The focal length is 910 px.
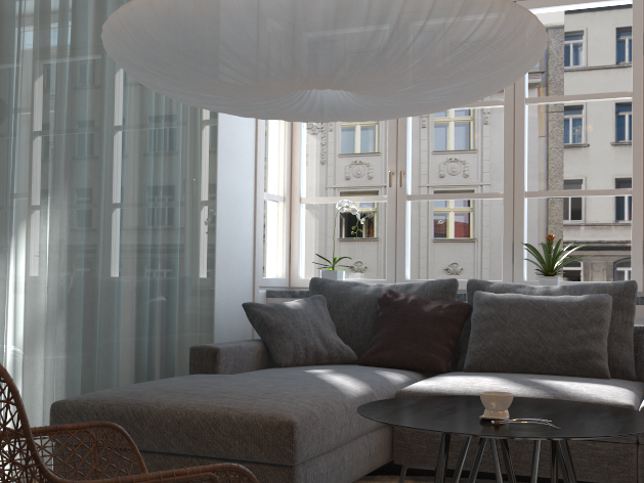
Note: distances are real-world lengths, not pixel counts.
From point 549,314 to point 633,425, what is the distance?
6.19ft

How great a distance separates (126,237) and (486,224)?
5865cm

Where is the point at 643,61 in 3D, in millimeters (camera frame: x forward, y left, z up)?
(4932, -1733, 968)

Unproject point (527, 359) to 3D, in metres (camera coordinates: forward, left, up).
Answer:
(4.18, -0.95, -0.55)

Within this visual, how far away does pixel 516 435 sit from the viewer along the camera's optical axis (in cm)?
218

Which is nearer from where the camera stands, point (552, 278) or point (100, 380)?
point (100, 380)

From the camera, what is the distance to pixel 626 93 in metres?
4.95

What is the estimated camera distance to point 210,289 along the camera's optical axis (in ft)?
15.4

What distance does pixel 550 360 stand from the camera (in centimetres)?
414

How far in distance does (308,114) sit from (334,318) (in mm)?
1697

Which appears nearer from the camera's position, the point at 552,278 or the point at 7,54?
the point at 7,54

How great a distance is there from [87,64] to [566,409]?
2355mm

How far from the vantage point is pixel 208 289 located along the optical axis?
185 inches

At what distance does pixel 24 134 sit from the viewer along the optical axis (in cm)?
339

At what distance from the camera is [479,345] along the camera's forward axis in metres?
4.28

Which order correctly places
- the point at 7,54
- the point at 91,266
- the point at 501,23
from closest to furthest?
the point at 501,23
the point at 7,54
the point at 91,266

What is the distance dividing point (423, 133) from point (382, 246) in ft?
27.7

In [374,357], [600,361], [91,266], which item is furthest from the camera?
[374,357]

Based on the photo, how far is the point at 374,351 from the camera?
4.46 meters

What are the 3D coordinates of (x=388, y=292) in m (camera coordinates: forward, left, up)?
(4.66, -0.34, -0.26)

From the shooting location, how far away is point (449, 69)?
2.72 metres

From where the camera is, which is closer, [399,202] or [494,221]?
[399,202]

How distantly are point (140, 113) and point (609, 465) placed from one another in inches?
97.9
